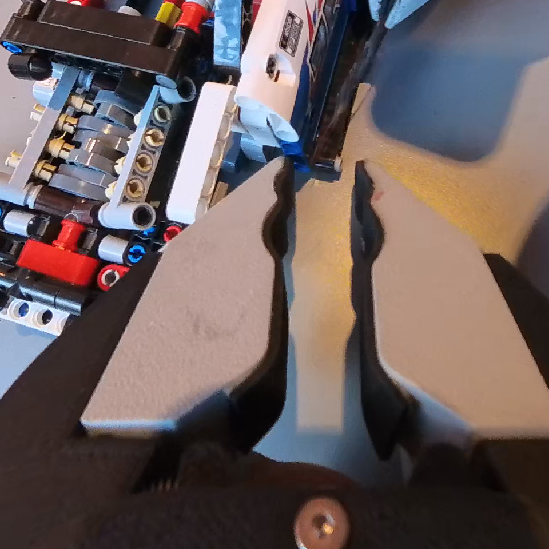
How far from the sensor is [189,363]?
0.253ft

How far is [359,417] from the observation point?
0.147 meters

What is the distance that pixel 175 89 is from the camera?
5.08 inches

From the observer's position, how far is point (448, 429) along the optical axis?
0.066 metres

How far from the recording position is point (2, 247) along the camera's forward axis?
0.154m

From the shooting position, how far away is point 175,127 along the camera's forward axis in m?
0.140

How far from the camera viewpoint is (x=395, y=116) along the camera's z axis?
0.159 metres

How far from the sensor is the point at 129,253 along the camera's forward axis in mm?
136

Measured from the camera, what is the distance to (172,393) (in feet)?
0.241
